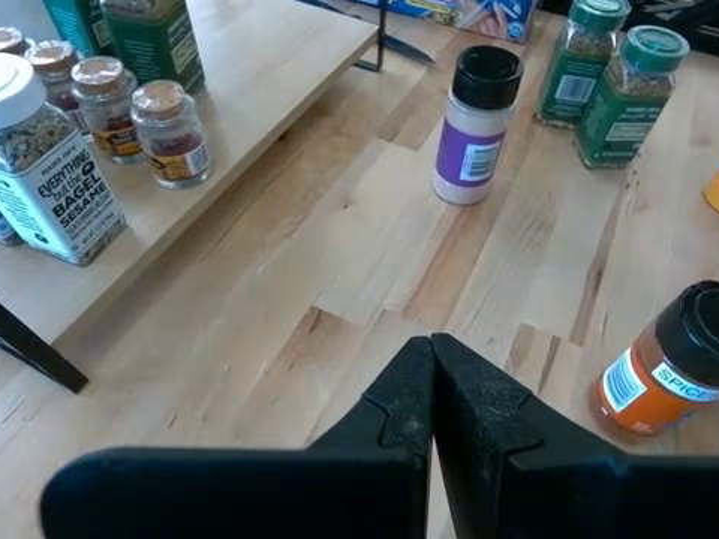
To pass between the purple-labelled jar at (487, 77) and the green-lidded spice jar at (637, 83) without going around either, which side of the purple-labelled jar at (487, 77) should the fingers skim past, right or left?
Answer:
Right
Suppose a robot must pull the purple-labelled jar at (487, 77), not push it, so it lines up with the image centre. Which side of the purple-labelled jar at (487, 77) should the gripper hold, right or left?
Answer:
Left
